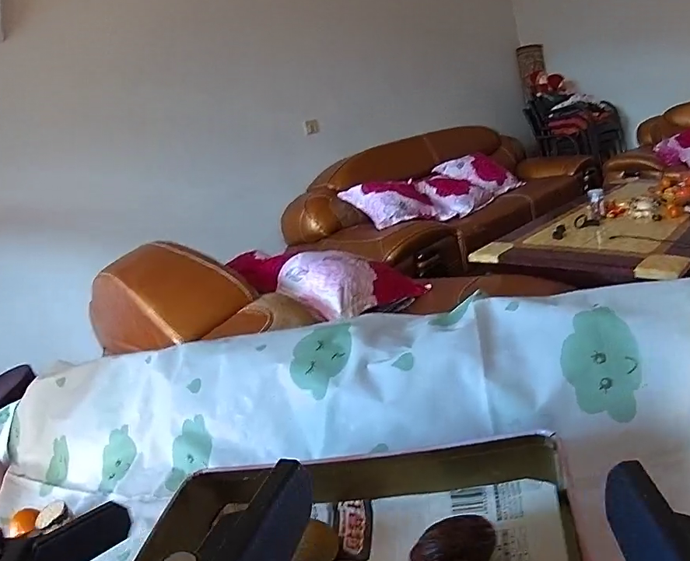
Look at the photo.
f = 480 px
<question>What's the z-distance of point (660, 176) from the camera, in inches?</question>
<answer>roughly 103.2 in</answer>
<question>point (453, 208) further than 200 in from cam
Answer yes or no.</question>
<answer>no</answer>
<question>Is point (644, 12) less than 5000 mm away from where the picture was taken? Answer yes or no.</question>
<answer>yes</answer>
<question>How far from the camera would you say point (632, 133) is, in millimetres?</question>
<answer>roughly 3530 mm</answer>
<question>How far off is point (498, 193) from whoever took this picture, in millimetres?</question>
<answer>roughly 2814 mm</answer>
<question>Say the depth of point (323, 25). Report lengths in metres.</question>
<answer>roughly 2.892 m</answer>
